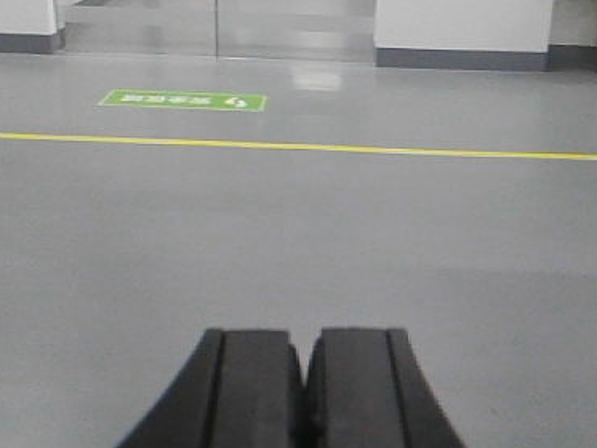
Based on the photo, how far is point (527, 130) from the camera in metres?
3.367

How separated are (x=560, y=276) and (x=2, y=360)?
1418 mm

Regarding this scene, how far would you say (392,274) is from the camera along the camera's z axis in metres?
2.152

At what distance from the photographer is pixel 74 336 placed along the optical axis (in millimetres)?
1826

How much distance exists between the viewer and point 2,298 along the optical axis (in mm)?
1976

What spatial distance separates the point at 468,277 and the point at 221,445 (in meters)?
2.102

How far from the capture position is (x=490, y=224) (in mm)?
2470

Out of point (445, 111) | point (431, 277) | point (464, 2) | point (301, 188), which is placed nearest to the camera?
point (431, 277)

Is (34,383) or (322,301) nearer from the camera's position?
(34,383)

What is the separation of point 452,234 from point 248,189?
69.9 cm

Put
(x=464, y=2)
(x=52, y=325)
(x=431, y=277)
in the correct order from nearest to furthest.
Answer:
(x=52, y=325)
(x=431, y=277)
(x=464, y=2)

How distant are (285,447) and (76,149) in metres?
3.020

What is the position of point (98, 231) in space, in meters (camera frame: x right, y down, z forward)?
(-0.587, 0.021, 2.337)

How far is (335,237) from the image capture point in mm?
2342

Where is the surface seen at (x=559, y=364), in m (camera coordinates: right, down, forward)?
(0.573, 0.306, 1.803)

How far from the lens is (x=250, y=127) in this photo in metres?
3.307

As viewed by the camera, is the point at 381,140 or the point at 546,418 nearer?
the point at 546,418

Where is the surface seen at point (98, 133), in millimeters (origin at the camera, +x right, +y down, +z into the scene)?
(-802, -361, 3159)

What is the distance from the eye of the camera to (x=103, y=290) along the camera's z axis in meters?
2.025

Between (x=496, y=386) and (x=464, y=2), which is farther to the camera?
(x=464, y=2)

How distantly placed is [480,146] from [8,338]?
2.008 m

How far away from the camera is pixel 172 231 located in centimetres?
235.3

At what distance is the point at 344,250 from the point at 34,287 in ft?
2.740
